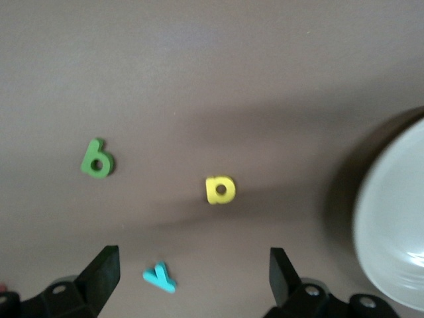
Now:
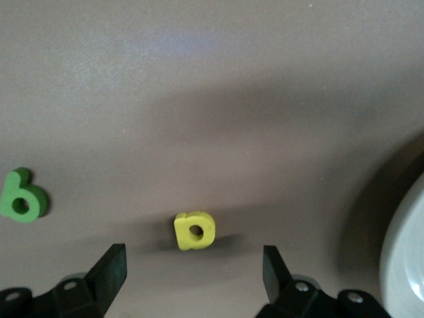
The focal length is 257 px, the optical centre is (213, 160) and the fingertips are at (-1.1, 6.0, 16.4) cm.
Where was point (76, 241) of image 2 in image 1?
[131, 196]
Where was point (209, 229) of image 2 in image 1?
[231, 187]
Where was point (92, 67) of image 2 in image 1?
[156, 68]
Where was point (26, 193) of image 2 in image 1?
[102, 156]
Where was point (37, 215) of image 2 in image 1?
[106, 174]
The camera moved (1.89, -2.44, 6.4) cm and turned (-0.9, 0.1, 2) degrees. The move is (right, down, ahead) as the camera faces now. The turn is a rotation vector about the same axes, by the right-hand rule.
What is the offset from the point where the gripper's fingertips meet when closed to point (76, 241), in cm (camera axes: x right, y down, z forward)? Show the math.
Same point in image 1: (131, 196)
Lens distortion: small
With the camera's turn undone = (131, 196) rotated by (0.9, -0.1, -2) degrees = (132, 195)
Parallax in x = 132 - 76 = 56 px
Pixels from centre = 132 - 213 = -81 px
Depth = (focal length × move right - pixels from centre × move ahead) / parallax = (257 × 1.89 - (-81) × 6.4) / 56 = (485.73 - (-518.4)) / 56 = 1004.13 / 56 = 17.9 cm
Right of the camera ≈ -9.7 cm
Down from the camera ≈ 5.7 cm
Offset = (right, down, depth) - fingertips = (-9.7, 5.7, 17.9) - (-1.1, 6.0, 16.4) = (-8.6, -0.3, 1.5) cm
Between the fingers? no
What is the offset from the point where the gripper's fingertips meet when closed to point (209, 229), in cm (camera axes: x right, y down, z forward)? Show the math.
Same point in image 1: (231, 187)
Lens distortion: small
With the camera's turn undone = (231, 187) rotated by (0.9, -0.1, -2) degrees = (231, 182)
Parallax in y = 182 - 229 = -47 px
Pixels from centre = 182 - 160 = 22 px
Depth = (focal length × move down - pixels from centre × move ahead) / parallax = (257 × (-2.44) - 22 × 6.4) / (-47) = (-627.08 - 140.8) / (-47) = -767.88 / (-47) = 16.3 cm
Right of the camera = (x - centre x) × depth / focal length = (209 - 213) × 16.3 / 257 = -0.3 cm
Down from the camera = (y - centre y) × depth / focal length = (229 - 160) × 16.3 / 257 = 4.4 cm
Offset = (right, down, depth) - fingertips = (-0.3, 4.4, 16.3) - (-1.1, 6.0, 16.4) = (0.8, -1.6, -0.1) cm
Between the fingers? maybe
